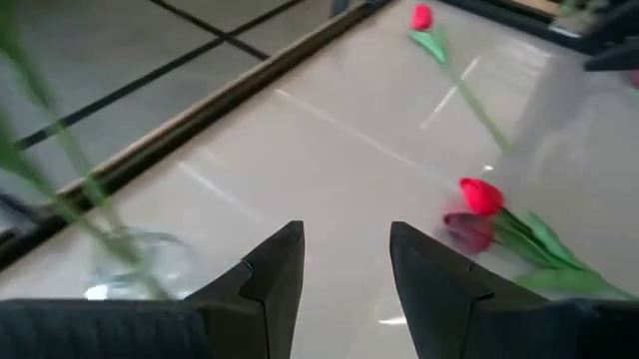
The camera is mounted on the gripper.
Q1. If only the right half of the picture were blacked out, would the green leaf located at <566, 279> be mostly blacked out too?
(A) no
(B) yes
A1. B

Q2. In a left-right flipped copy of this image, is the green leaf to the right or left of the gripper?
(A) right
(B) left
A2. B

Q3. Nudging the red flower located at <482, 195> so it sits further from the image's vertical centre line means moving it which way, right or left?
(A) right
(B) left
A3. A

